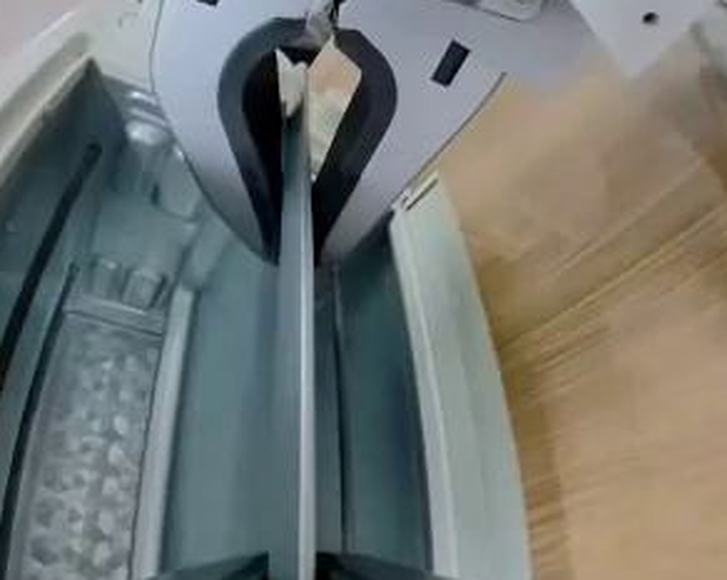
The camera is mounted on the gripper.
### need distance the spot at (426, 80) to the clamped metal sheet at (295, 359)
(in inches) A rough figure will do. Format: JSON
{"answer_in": 3}

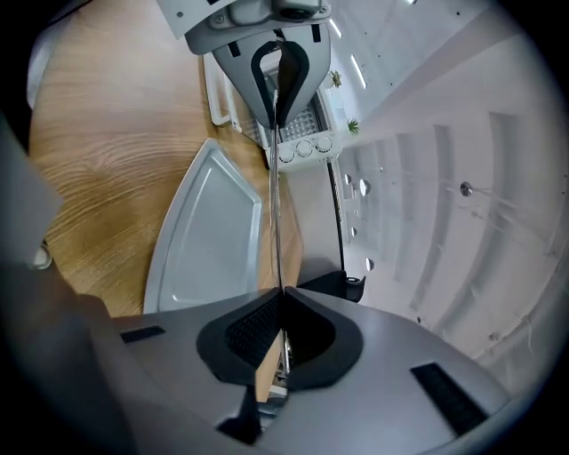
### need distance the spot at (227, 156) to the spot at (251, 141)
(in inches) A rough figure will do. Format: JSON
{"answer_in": 7}

